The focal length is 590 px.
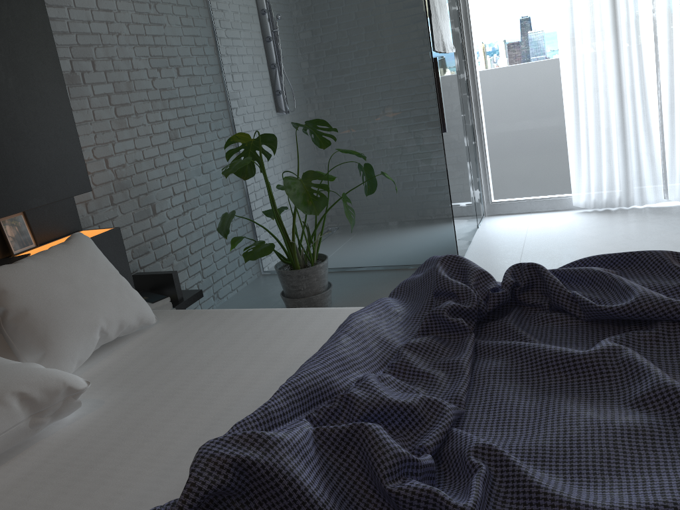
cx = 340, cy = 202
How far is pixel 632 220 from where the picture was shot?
156 inches

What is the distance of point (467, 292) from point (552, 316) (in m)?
0.22

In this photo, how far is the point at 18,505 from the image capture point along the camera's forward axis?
4.13 feet

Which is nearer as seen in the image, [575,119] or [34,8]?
[34,8]

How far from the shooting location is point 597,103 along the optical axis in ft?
13.6

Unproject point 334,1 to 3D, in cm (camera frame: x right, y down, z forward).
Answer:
(-3, -120, 351)

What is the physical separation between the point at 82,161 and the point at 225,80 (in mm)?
1580

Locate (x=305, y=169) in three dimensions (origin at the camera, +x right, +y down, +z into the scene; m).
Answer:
(-0.22, -0.22, 3.84)

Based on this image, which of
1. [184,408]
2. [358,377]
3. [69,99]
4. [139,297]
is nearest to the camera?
[358,377]

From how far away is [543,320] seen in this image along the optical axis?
1.48 m

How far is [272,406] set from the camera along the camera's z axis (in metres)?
1.07

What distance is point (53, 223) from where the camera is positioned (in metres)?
2.46

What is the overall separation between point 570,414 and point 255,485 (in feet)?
1.96

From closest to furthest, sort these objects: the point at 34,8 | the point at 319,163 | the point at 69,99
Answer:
the point at 34,8, the point at 69,99, the point at 319,163

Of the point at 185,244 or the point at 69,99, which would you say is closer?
the point at 69,99

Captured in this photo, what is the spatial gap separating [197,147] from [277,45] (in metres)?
0.82

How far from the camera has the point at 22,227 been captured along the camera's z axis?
7.59 feet

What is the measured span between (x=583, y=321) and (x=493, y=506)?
2.12 ft

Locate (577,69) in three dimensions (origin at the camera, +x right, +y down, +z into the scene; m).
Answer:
(1.68, -0.94, 4.15)

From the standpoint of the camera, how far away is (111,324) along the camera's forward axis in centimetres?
199

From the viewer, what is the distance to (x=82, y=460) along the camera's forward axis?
54.7 inches

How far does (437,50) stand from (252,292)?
6.24 ft

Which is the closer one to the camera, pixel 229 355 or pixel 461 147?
pixel 229 355
